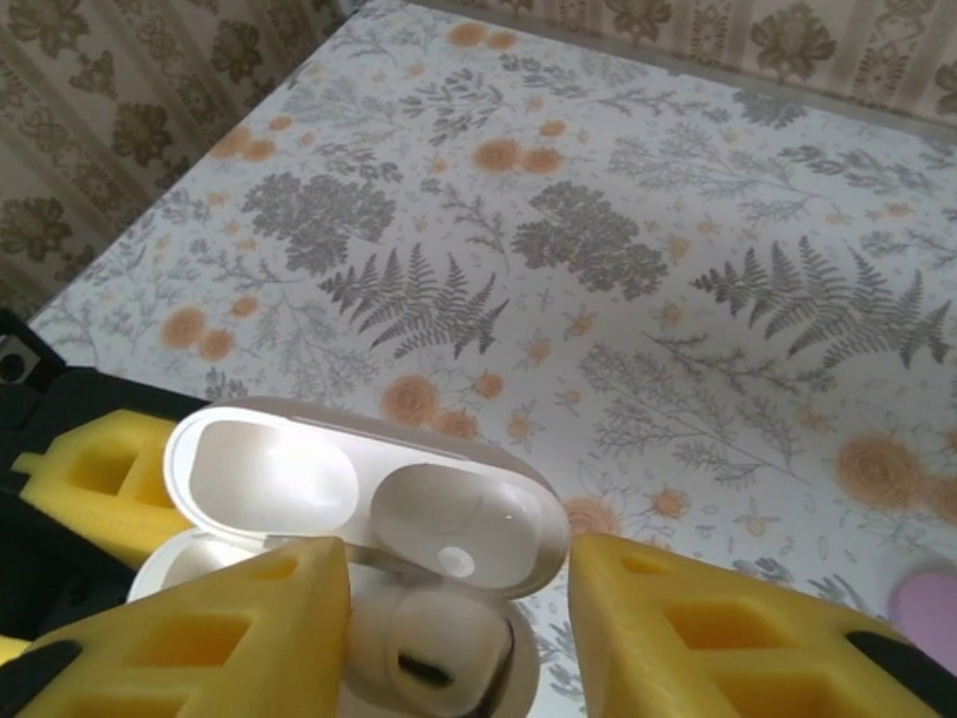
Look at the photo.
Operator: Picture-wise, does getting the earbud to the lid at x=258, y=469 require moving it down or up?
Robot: up
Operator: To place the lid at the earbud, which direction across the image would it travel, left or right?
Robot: right
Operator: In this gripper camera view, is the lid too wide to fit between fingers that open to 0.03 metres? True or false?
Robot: False.
